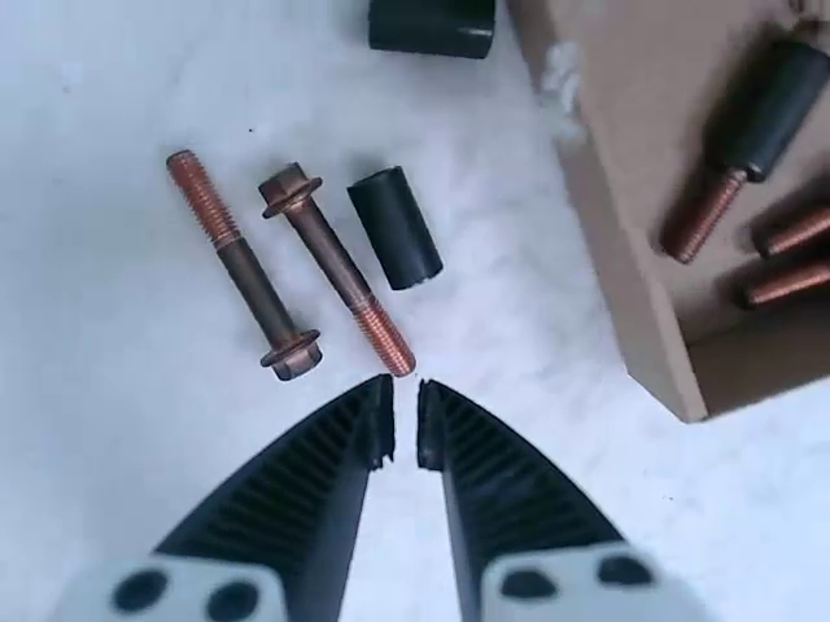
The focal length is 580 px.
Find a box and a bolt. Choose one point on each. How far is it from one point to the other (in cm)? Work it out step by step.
Box: pixel (632, 74), depth ≈ 17.8 cm
Bolt: pixel (295, 355), depth ≈ 17.6 cm
Gap across the image ≈ 13.3 cm
Depth gap = 17.8 - 17.6 = 0.2 cm
Straight-line distance = √(gap across the image² + depth gap²) = √(13.3² + 0.2²) = 13.3 cm
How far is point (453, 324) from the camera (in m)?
0.19
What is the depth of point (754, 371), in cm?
17.1
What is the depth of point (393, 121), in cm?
17.7
